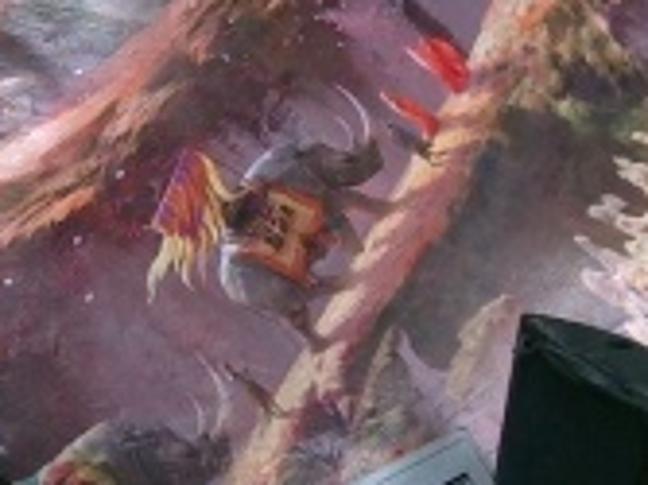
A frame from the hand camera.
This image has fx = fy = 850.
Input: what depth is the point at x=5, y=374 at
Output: 104 millimetres.
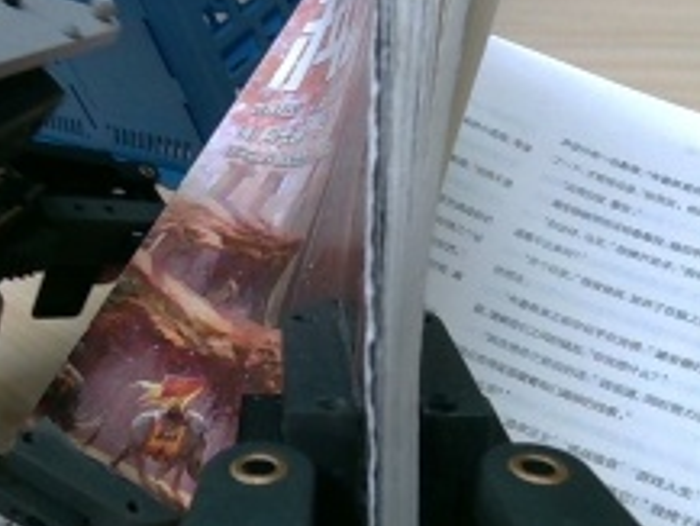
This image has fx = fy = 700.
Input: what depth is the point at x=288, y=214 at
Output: 148 millimetres.
